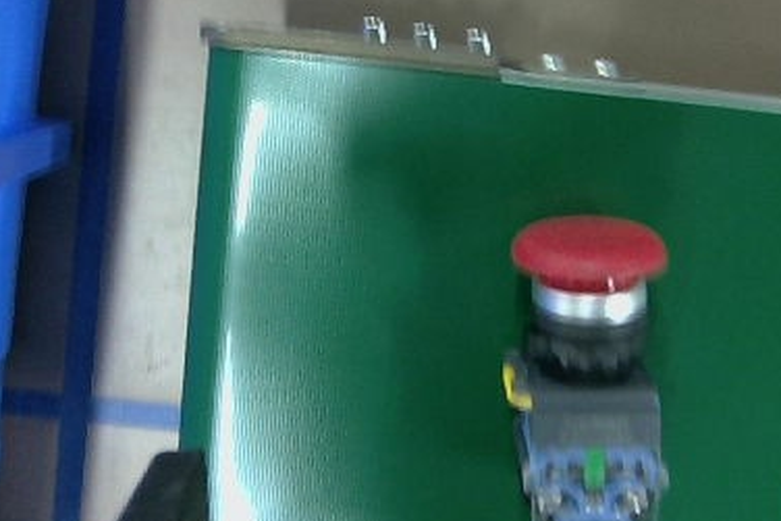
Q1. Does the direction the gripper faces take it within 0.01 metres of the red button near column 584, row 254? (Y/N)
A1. N

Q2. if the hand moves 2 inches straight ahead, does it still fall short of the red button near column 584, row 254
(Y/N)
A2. Y

